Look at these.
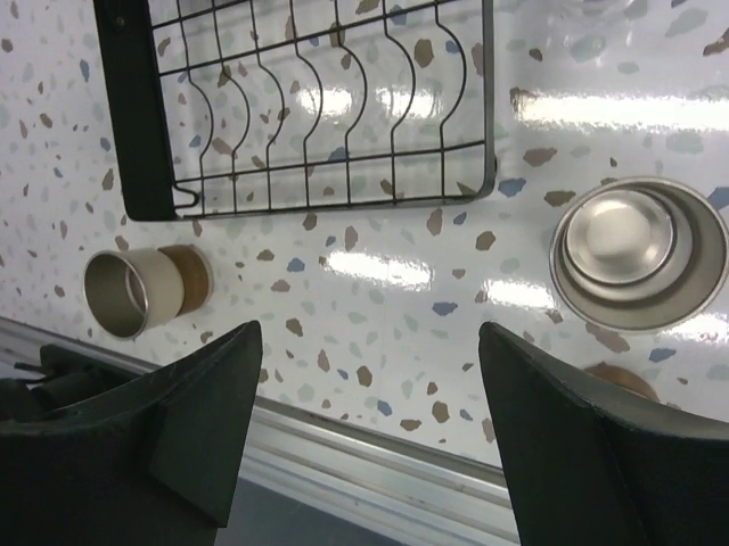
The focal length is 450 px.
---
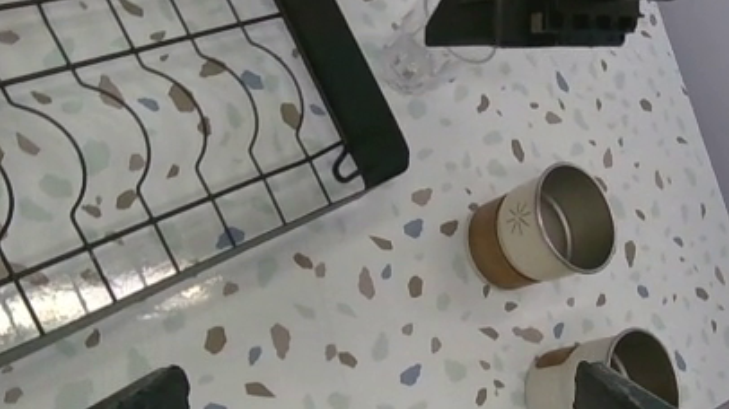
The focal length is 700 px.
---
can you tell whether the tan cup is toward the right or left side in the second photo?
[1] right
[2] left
1
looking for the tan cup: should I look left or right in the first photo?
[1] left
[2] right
1
